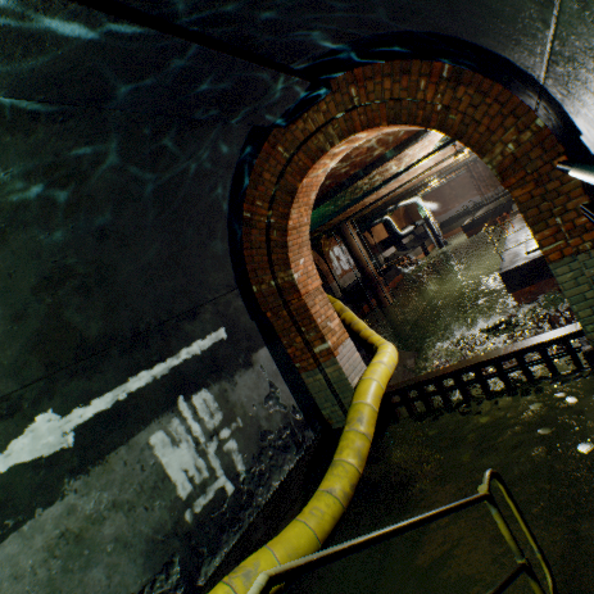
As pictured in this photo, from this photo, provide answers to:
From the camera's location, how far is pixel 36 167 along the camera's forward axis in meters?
3.32

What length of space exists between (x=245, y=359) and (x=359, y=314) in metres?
19.6

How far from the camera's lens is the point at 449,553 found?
150 inches

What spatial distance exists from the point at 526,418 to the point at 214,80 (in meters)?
5.14

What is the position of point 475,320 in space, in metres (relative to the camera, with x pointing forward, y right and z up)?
(26.91, 12.14, -1.53)

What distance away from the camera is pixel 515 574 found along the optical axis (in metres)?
2.31

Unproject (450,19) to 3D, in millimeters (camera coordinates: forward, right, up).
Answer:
(2395, 953, 1712)

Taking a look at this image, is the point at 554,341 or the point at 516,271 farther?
the point at 516,271

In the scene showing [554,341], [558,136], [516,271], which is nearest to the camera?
[558,136]

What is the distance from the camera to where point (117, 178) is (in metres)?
4.01

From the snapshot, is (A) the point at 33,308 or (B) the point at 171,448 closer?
(A) the point at 33,308

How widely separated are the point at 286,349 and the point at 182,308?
192 cm

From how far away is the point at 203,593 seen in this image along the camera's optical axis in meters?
4.16

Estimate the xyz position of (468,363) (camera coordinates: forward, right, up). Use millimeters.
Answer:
(5576, 2414, -924)

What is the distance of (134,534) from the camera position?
4018 millimetres

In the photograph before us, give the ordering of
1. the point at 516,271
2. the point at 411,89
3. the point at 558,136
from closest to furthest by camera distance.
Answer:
1. the point at 558,136
2. the point at 411,89
3. the point at 516,271

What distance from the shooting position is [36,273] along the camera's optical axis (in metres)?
3.75

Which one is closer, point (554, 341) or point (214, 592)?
point (214, 592)

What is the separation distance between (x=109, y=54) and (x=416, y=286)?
112ft

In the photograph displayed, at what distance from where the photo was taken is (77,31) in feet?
7.86

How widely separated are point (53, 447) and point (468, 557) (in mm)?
3775

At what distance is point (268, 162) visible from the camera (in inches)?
223

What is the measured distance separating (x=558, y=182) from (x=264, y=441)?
469cm
